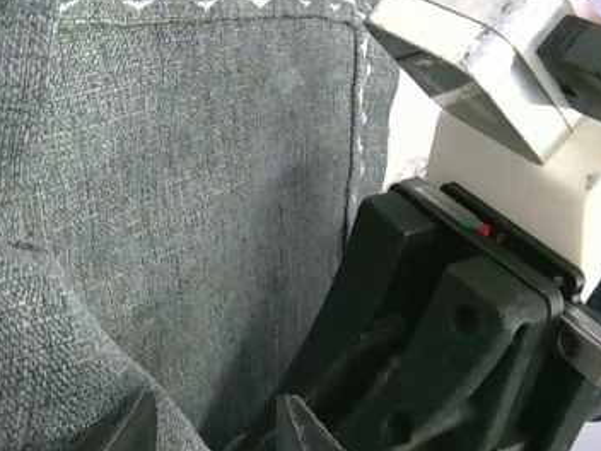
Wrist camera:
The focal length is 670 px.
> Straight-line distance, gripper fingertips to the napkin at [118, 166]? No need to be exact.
~0.06 m.
